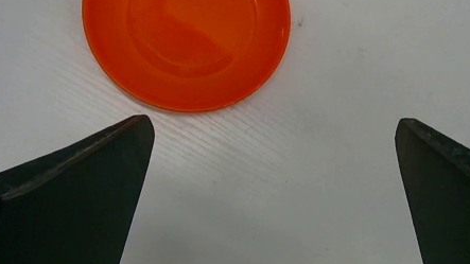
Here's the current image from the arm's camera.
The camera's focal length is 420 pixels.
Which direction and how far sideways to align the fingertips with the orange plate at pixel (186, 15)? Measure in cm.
Just about 7.5 cm to the left.
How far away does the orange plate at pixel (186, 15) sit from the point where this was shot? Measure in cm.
I'd estimate 32.0 cm.
